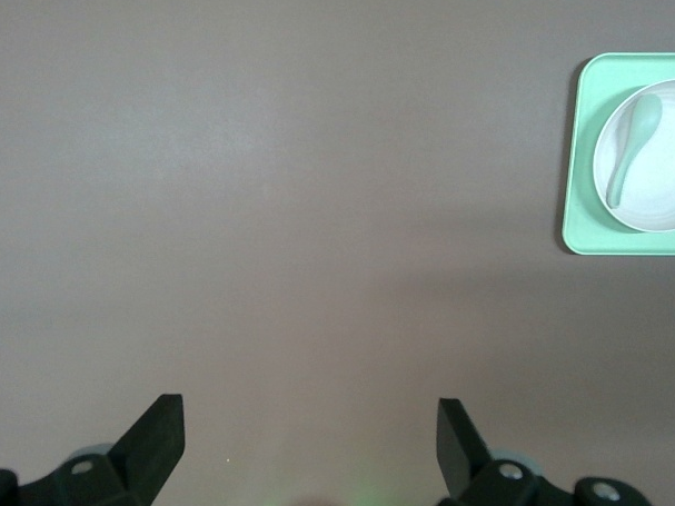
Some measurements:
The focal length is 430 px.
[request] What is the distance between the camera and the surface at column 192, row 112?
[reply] 583 mm
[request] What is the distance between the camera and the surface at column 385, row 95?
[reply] 577 mm
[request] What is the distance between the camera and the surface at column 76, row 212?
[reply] 609 mm
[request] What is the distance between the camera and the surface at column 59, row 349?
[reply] 645 mm
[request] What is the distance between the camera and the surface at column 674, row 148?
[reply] 576 mm
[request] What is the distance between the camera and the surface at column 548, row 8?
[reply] 557 mm
